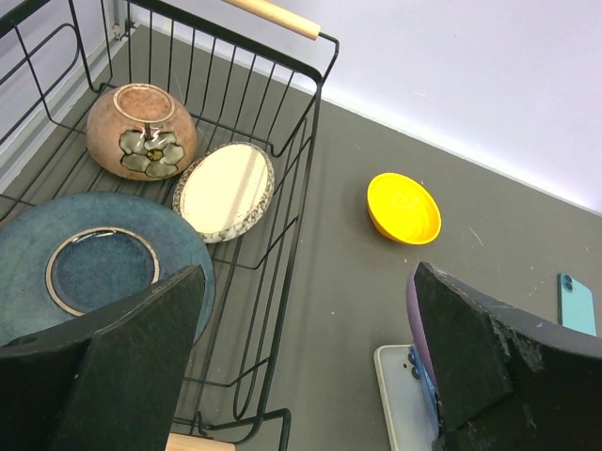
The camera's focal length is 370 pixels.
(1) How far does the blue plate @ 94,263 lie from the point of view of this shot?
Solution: 33.7 centimeters.
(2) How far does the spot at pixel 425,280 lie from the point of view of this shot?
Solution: 13.6 centimeters.
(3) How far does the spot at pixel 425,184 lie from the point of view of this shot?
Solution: 68.0 centimeters.
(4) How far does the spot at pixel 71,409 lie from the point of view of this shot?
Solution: 6.8 centimeters.
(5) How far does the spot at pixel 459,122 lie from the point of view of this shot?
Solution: 73.6 centimeters.
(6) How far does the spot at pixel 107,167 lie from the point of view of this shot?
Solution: 42.3 centimeters.
